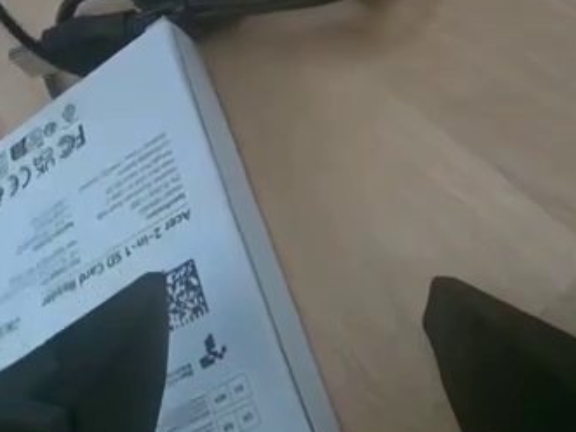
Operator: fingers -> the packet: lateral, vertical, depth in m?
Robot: 0.043 to the left, 0.001 up, 0.017 forward
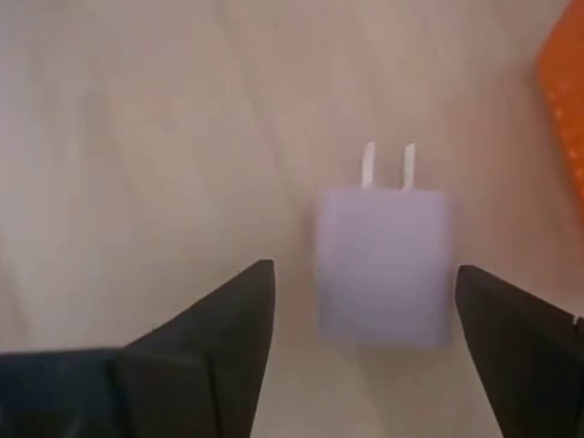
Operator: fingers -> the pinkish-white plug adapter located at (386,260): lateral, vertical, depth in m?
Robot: 0.003 to the right, 0.007 up, 0.002 forward
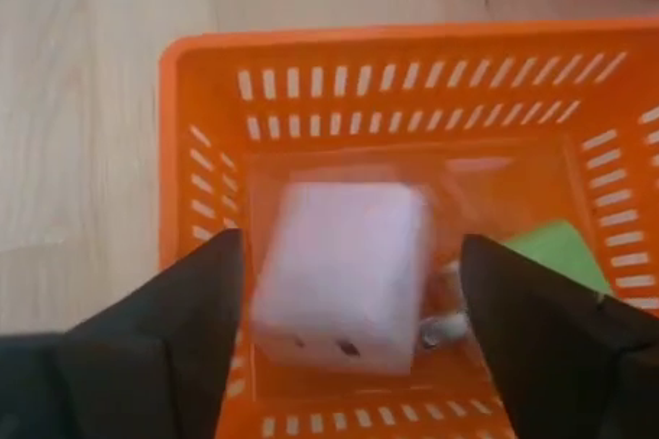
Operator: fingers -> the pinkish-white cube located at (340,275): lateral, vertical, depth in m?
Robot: 0.004 to the left, 0.008 down, 0.010 forward
